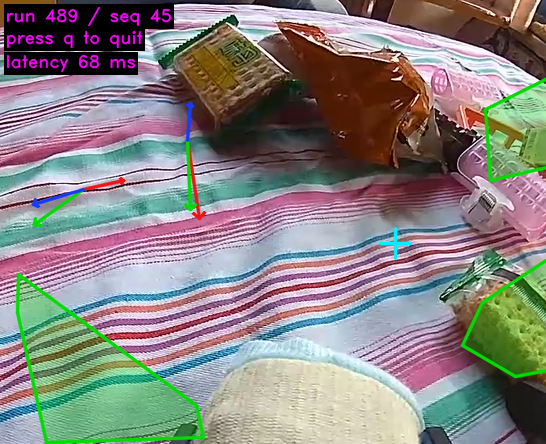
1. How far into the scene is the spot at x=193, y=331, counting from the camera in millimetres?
139 mm
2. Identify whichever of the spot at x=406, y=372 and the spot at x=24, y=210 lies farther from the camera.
The spot at x=24, y=210
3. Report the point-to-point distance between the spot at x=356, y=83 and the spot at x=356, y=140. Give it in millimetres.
31 mm
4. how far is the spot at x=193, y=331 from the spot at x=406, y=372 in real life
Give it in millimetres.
77 mm
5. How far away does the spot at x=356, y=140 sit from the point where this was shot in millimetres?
222 mm
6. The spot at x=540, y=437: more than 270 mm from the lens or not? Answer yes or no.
No
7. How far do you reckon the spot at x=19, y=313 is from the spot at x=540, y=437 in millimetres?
202 mm
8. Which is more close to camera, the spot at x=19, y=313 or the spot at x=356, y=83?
The spot at x=19, y=313
